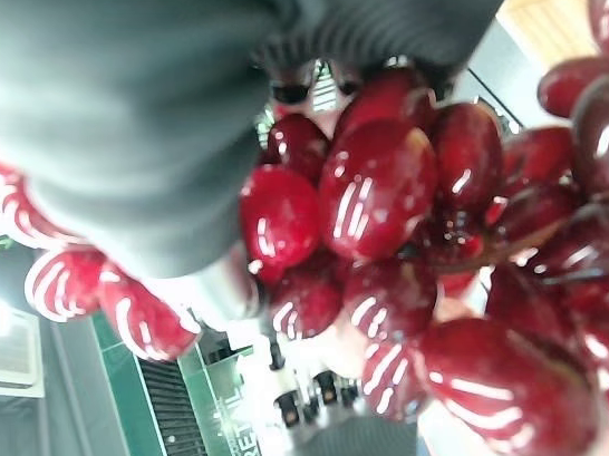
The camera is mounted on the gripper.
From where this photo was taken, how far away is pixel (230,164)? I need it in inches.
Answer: 2.5
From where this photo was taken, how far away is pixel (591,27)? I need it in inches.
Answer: 3.3
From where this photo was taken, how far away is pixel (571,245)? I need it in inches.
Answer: 2.9
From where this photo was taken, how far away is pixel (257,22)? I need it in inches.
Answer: 2.2
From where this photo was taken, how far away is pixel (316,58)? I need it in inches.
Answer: 3.3
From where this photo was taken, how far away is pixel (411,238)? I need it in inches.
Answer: 3.5
